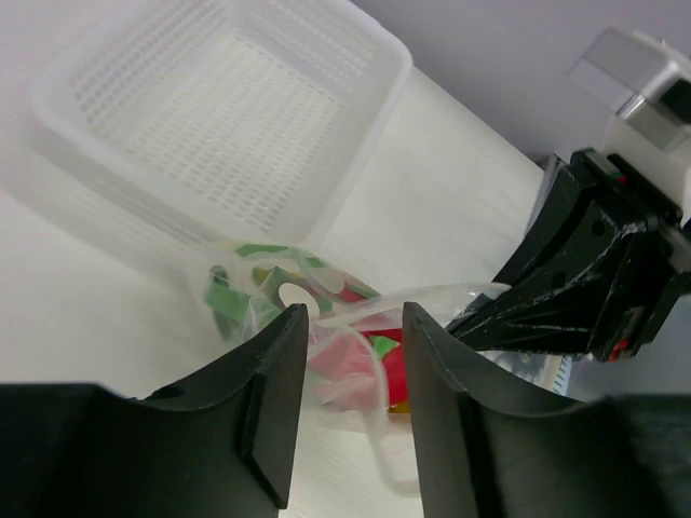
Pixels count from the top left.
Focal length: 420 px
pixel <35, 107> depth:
323 millimeters
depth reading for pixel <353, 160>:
432 millimeters
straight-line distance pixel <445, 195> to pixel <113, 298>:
436 millimeters
